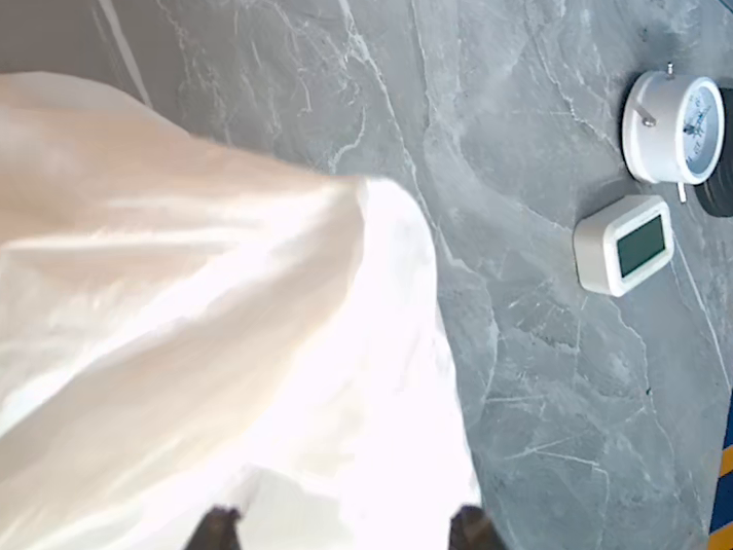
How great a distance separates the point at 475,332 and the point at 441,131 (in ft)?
0.43

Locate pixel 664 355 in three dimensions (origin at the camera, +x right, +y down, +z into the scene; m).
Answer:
(0.266, 0.062, 0.647)

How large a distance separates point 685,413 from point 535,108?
0.35 metres

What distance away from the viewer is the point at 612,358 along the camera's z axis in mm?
594

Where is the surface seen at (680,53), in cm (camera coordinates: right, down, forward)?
(27.9, -18.7, 60.3)

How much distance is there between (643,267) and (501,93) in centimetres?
18.3

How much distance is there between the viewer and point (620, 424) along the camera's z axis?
614mm

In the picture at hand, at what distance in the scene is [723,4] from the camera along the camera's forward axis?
2.107 feet

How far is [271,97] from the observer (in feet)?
1.18

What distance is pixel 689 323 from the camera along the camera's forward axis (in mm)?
667

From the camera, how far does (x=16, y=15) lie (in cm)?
27.7

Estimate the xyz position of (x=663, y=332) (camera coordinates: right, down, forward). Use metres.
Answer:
(0.263, 0.043, 0.639)

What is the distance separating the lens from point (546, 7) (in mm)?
483

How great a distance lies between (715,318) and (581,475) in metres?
0.23

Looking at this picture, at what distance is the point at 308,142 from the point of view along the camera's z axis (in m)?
0.38

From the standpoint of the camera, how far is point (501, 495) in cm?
52.5

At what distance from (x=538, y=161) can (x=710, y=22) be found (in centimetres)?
27.6

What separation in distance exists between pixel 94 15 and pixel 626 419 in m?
0.52
